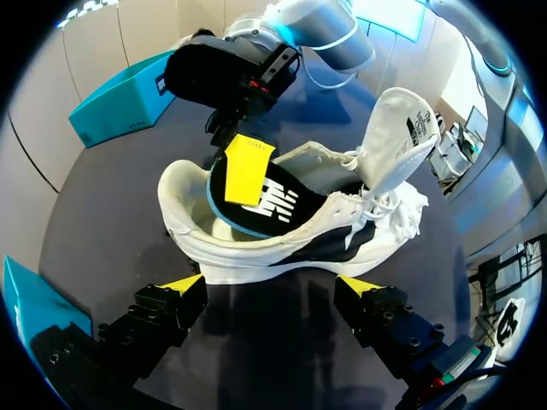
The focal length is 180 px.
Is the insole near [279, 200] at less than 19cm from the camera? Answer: yes
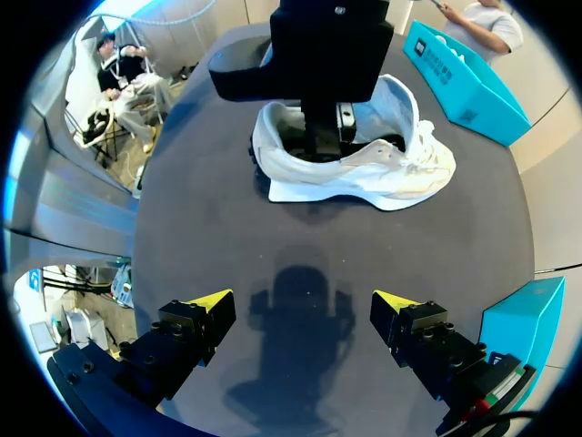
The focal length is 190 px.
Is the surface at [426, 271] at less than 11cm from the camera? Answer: no
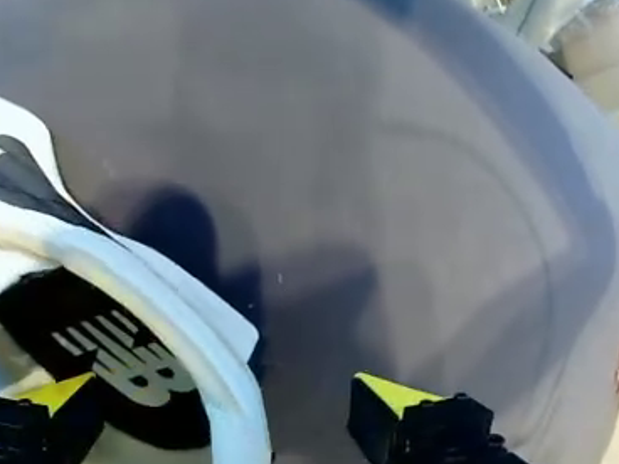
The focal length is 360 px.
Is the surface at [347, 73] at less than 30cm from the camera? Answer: yes
